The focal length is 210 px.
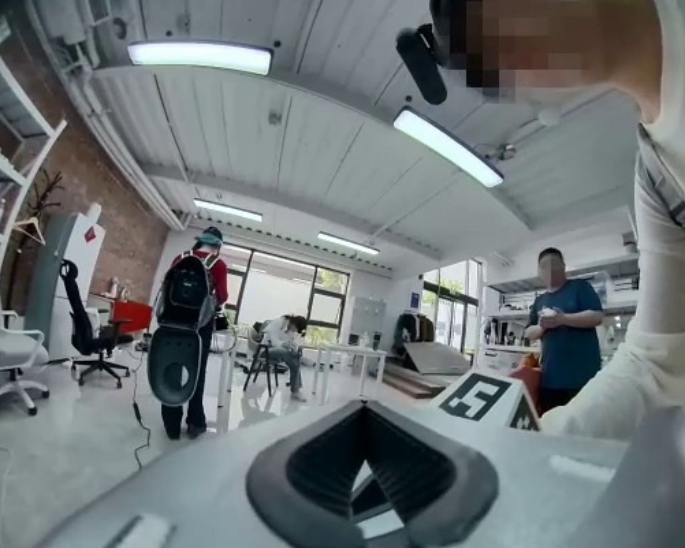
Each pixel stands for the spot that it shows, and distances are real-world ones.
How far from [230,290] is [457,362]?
5807 mm

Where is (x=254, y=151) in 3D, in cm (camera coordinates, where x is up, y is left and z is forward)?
(156.8, 111.3, 238.0)

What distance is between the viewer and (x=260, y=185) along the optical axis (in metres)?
3.062

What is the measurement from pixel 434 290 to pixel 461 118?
5149mm

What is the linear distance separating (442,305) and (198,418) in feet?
20.483

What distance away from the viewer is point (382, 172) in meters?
2.433

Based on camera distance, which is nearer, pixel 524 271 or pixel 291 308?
pixel 291 308

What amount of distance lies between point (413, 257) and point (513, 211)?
2.678m

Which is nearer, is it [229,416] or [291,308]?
[229,416]

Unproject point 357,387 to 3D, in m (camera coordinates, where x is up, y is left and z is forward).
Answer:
(-1.968, -0.239, 3.240)

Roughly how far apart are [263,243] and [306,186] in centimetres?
251.5

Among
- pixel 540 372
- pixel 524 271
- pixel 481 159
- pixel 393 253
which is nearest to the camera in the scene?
pixel 540 372

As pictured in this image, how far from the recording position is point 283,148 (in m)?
2.303

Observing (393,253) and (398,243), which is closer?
(398,243)

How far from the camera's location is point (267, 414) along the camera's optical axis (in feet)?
5.615

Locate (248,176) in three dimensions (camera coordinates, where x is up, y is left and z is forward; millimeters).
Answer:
(1471, 1416, 2891)

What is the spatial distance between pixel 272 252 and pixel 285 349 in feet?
10.773

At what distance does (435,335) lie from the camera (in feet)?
18.219

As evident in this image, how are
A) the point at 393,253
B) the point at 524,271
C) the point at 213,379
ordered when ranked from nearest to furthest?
the point at 213,379, the point at 393,253, the point at 524,271

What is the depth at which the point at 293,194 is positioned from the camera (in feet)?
10.521

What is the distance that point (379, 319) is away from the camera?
4963 millimetres

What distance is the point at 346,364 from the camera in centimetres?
436.2

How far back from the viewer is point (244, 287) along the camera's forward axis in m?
4.777
